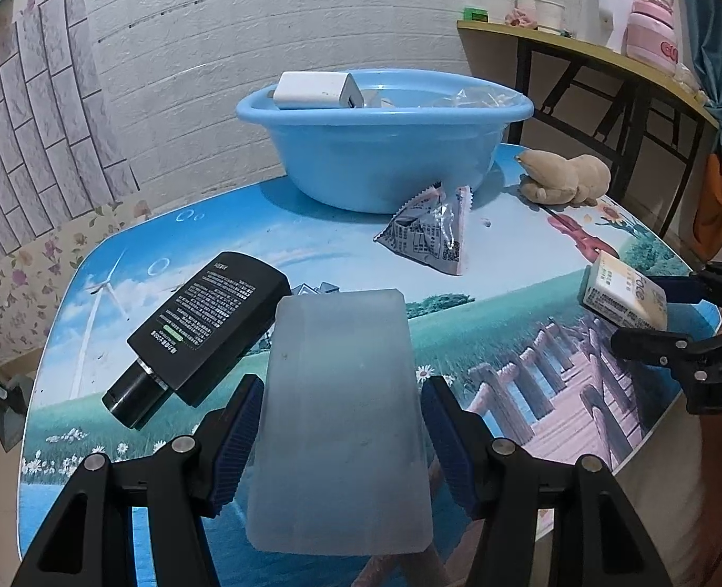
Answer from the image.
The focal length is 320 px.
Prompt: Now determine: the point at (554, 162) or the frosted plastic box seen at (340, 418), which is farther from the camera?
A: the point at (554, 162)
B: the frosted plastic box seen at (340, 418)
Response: A

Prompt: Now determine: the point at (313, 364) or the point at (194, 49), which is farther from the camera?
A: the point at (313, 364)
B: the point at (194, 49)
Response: B

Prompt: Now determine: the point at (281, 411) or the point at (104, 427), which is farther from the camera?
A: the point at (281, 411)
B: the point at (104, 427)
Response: B

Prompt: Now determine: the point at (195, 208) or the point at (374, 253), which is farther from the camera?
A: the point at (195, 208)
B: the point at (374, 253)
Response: A

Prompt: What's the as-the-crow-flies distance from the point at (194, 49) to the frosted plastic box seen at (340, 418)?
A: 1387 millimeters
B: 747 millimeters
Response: B

